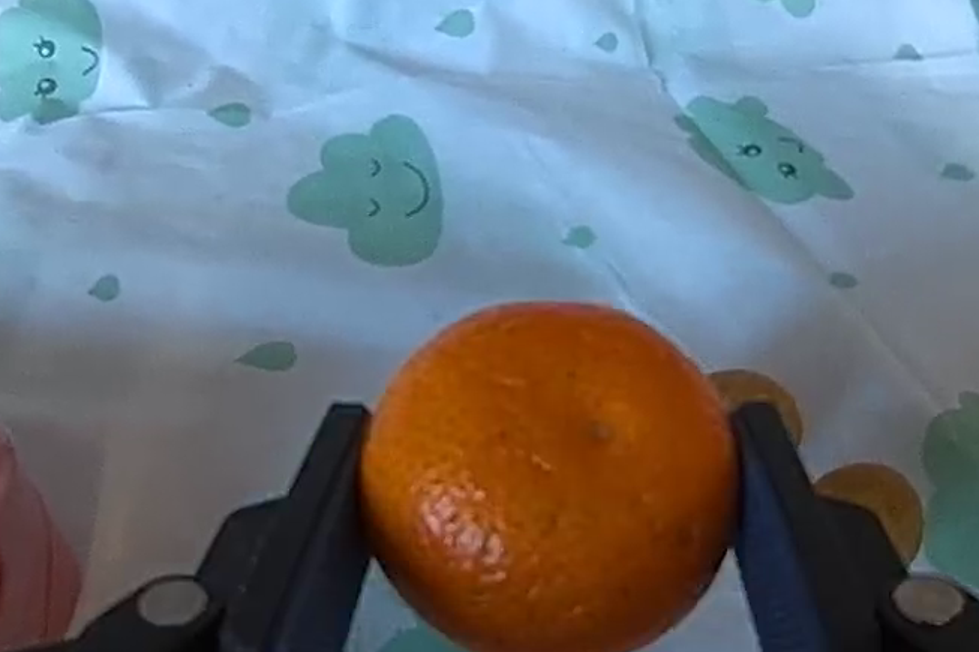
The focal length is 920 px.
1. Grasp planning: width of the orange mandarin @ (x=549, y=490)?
4.3 centimetres
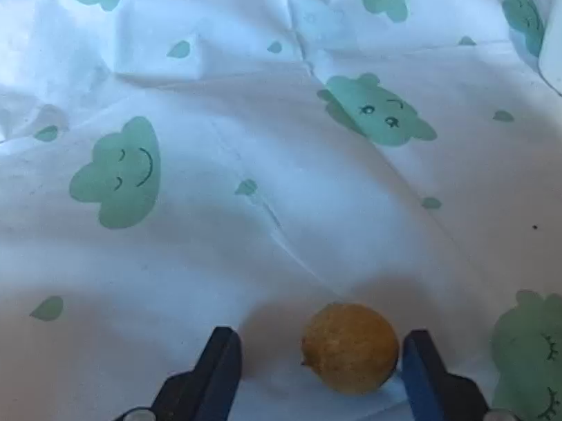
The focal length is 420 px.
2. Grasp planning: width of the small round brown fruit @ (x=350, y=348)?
2.6 centimetres
